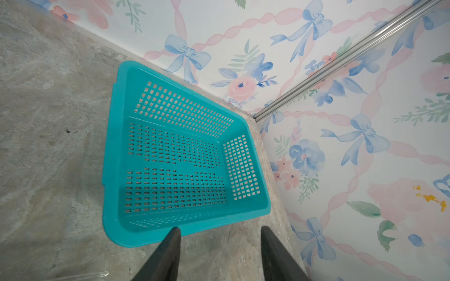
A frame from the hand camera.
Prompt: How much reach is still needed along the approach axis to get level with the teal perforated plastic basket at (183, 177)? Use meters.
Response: The teal perforated plastic basket at (183, 177) is 0.230 m ahead.

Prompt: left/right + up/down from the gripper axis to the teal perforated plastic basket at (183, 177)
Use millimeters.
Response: The in-plane displacement from the gripper axis to the teal perforated plastic basket at (183, 177) amounts to 88 mm left and 142 mm down.

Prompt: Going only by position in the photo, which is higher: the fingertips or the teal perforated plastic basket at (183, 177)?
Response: In the photo, the teal perforated plastic basket at (183, 177) appears higher than the fingertips.

